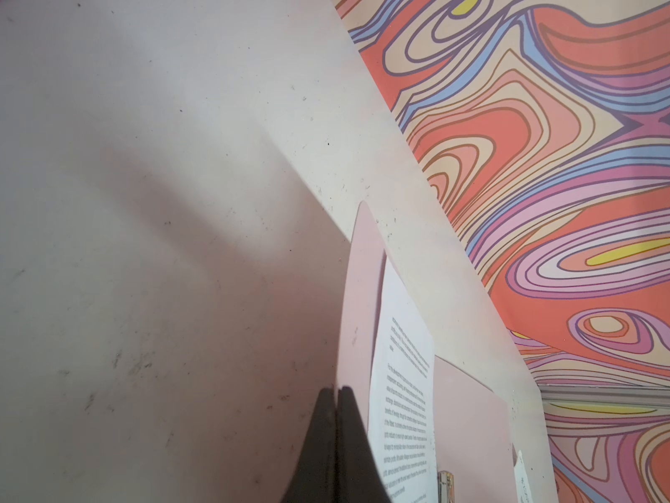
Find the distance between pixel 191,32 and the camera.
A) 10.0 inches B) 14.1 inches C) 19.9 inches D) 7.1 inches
D

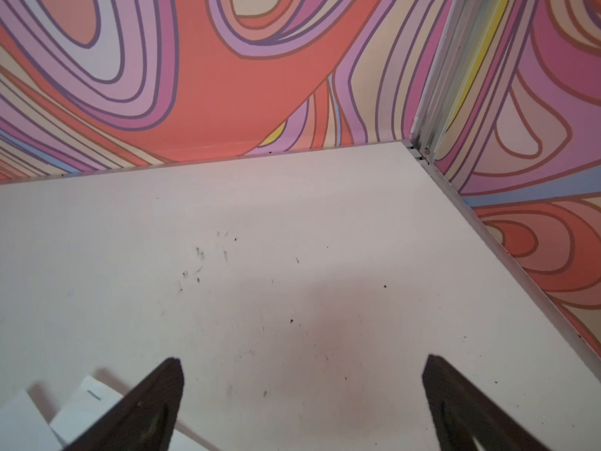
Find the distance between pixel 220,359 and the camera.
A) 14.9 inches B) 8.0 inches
B

